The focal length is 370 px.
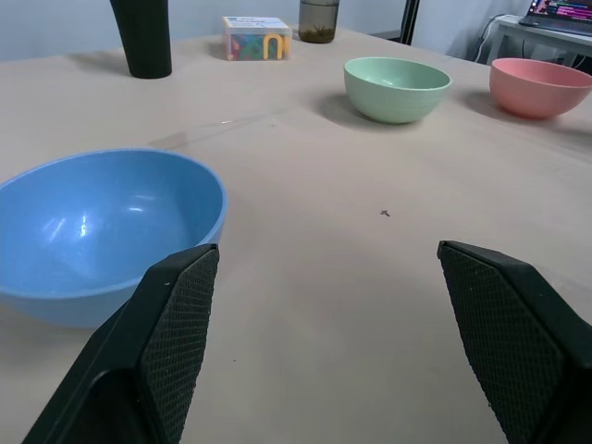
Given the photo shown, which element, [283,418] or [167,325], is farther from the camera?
[283,418]

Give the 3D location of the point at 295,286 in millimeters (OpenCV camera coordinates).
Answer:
(-1, 40, 241)

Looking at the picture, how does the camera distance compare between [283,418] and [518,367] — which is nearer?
[518,367]

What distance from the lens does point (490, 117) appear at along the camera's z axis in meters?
0.504

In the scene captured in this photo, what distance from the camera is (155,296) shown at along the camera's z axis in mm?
68

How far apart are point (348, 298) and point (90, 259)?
0.173m

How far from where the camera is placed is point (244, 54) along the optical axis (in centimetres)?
66.1

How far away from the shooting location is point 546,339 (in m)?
0.060

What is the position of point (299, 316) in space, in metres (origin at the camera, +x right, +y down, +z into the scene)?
(0.001, 0.055, 0.222)

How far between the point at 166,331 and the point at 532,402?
66 mm

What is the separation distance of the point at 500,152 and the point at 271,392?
382 millimetres

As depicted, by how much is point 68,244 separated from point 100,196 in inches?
1.61

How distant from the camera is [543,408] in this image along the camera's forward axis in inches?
2.44

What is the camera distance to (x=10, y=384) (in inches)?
7.12

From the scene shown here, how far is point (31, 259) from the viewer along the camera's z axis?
0.220m

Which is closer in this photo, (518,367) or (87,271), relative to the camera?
(518,367)

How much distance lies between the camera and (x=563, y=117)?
0.517 meters
